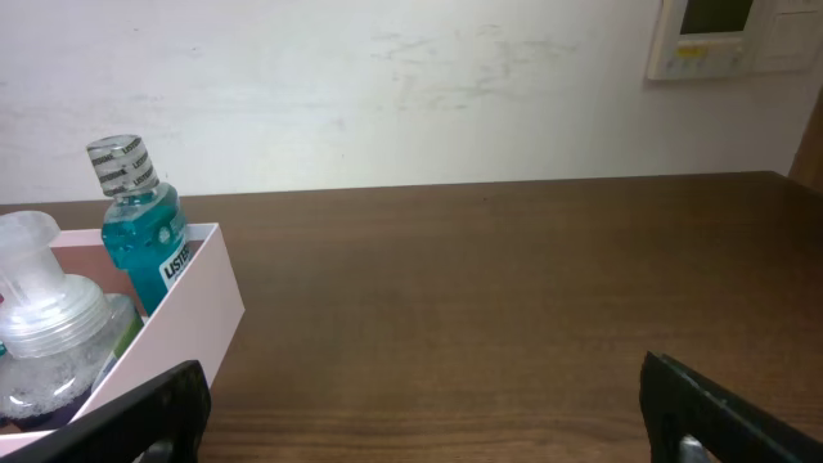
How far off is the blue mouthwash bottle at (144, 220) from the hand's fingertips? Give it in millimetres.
Roughly 247 mm.
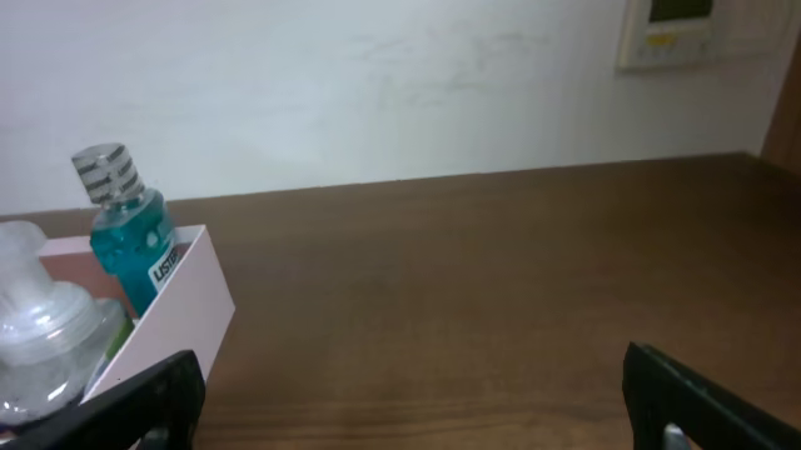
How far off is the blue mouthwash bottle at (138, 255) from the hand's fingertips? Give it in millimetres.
Roughly 248 mm.
